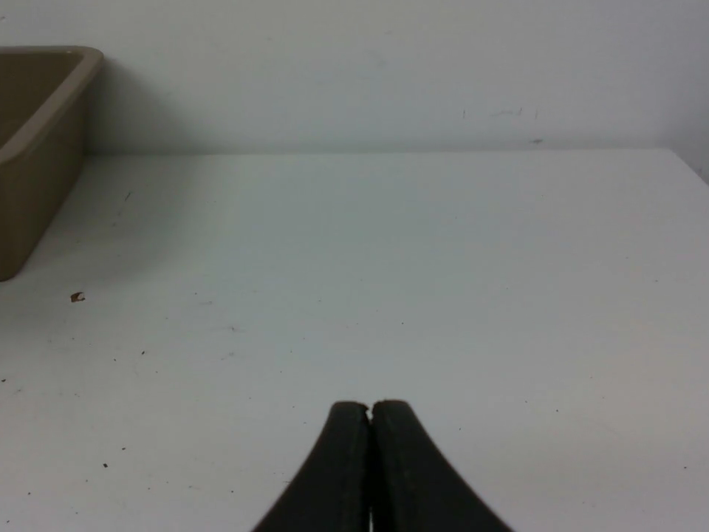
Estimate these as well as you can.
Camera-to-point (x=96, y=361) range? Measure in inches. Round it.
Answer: 14 inches.
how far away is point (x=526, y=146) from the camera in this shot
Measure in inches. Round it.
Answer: 23 inches.
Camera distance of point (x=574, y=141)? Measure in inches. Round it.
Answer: 23 inches.
